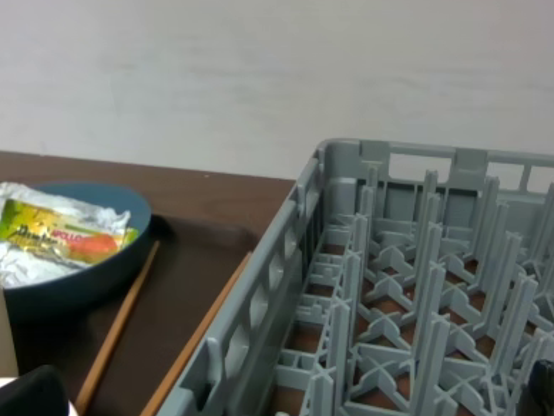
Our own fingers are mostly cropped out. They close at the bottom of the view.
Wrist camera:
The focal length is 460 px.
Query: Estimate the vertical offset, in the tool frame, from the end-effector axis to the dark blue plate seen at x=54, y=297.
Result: The TCP, moving up or down in the gripper frame to center on the dark blue plate seen at x=54, y=297, needs to go 11.8 centimeters down.
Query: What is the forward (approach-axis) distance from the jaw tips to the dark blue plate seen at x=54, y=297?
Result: The dark blue plate seen at x=54, y=297 is 22.8 centimeters ahead.
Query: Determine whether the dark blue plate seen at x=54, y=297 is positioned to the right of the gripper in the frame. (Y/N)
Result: N
